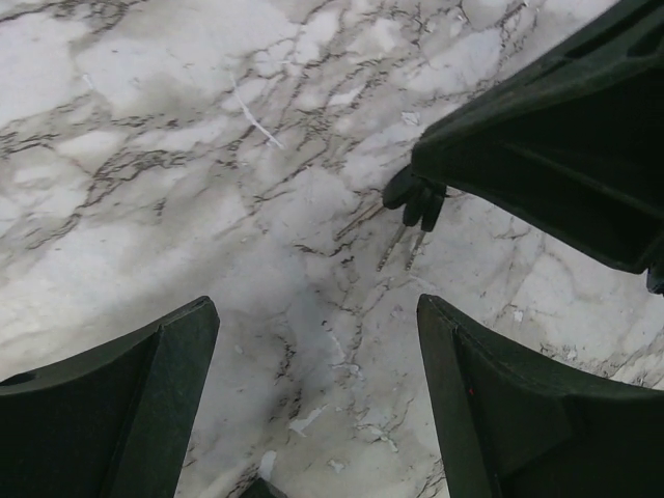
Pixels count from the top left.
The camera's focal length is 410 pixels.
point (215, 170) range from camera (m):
0.175
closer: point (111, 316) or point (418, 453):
point (111, 316)
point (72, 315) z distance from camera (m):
0.152
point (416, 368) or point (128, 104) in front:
point (128, 104)
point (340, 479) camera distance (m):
0.184
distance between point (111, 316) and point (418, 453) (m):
0.153
